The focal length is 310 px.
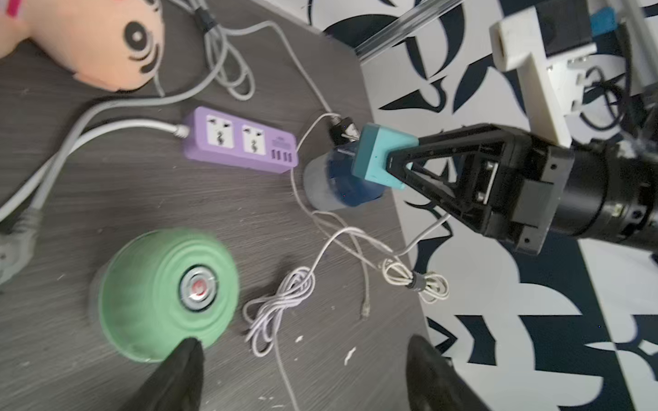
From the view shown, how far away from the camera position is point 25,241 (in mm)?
197

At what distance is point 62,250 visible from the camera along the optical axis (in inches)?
9.04

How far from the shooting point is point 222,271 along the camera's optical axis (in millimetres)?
220

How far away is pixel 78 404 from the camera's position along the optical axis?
22.4cm

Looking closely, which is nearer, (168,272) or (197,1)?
(168,272)

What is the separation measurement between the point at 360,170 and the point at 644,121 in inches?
6.96

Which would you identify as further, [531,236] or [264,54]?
[264,54]

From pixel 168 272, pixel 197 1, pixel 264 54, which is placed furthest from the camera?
pixel 264 54

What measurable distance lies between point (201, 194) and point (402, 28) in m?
0.632

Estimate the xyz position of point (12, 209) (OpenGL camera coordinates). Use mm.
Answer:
(-237, -3, -205)

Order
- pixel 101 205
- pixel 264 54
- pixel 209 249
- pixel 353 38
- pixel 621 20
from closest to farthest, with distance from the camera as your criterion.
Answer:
pixel 209 249 < pixel 101 205 < pixel 264 54 < pixel 621 20 < pixel 353 38

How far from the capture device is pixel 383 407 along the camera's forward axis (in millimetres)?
532

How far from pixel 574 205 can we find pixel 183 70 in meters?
0.394

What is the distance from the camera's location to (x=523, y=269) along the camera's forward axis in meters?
0.662

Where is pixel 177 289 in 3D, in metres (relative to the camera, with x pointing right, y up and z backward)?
(-0.099, -0.050, -0.192)

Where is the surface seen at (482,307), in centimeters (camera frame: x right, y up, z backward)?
(32.2, -20.1, -71.0)

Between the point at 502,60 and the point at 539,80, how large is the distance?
0.024m

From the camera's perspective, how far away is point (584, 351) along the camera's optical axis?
2.036 feet

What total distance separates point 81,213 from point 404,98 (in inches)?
27.76

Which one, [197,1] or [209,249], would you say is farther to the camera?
[197,1]

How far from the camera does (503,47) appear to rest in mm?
198

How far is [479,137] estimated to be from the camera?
0.211m

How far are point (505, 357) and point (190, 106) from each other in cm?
74.8
